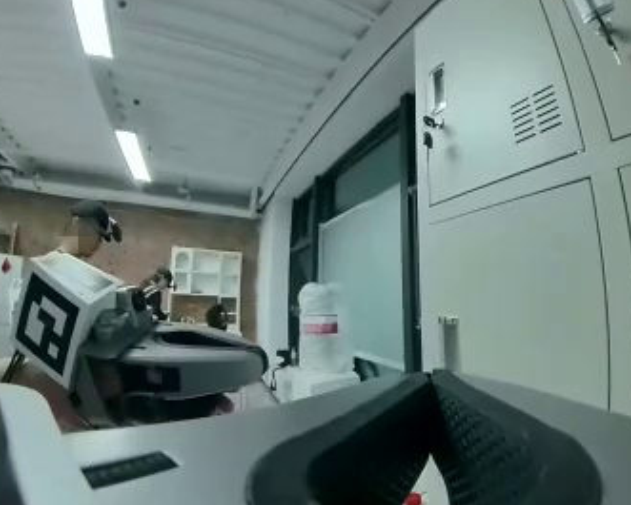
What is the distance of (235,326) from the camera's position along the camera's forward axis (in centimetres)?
458.8

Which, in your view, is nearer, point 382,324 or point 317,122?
point 382,324

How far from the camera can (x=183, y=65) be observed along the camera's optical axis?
6.838 ft

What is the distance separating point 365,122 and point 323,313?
153.7 cm

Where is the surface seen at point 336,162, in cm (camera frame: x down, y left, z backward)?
(-92.9, -18.7, -297.3)

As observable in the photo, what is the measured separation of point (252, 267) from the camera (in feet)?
15.770

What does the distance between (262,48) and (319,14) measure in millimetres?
518

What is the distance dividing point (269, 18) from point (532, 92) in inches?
76.31

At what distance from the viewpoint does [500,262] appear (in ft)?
0.986

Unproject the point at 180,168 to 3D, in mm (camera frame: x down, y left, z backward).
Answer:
(-1089, 1894, -4014)

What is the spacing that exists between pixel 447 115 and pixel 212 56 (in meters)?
2.215

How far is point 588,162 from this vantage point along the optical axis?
0.191 metres

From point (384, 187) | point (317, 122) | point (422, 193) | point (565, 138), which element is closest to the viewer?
point (565, 138)

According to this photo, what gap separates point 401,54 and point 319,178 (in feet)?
6.582

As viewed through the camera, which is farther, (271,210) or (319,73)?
(271,210)

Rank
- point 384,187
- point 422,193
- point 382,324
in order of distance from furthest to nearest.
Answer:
1. point 384,187
2. point 382,324
3. point 422,193

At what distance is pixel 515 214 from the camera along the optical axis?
281 mm

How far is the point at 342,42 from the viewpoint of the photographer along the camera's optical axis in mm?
1717

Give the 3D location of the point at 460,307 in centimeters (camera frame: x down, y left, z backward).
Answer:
(8.1, -19.5, -36.2)

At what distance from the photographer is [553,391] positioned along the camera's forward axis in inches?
8.62

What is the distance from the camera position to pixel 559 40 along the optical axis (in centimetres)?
21.0

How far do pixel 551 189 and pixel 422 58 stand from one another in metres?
0.427

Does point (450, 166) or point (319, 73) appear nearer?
point (450, 166)
